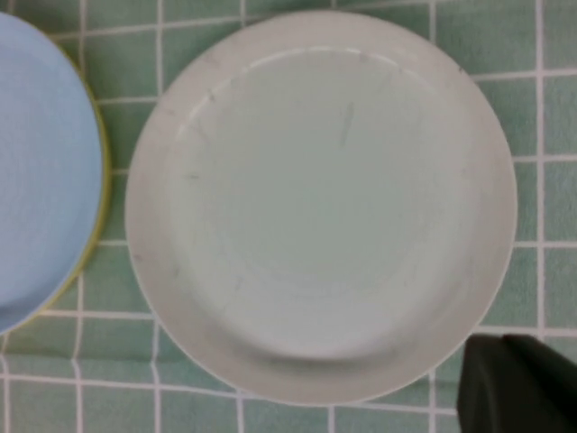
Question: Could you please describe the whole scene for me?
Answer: An empty, round white plate sits on a green surface with a grid of pale lines. At the left edge, part of a round blue item with a yellowish rim is in view. Something dark and blurry shows in the lower right corner.

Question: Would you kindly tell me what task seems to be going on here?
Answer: The task isn't clear from this photo, though it may involve handling the dishes.

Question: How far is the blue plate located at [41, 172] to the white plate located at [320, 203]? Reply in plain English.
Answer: It comes to 6.6 in.

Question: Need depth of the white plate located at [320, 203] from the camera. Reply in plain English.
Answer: Roughly 11.4 in from the viewpoint.

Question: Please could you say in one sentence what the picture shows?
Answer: The picture shows a top-down view of an empty white plate on a green checked surface, with part of a blue, yellow-rimmed dish beside it.

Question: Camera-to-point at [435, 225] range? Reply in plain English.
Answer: I'd estimate 10.9 in.

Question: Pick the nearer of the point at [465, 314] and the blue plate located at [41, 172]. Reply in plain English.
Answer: That's the point at [465, 314].

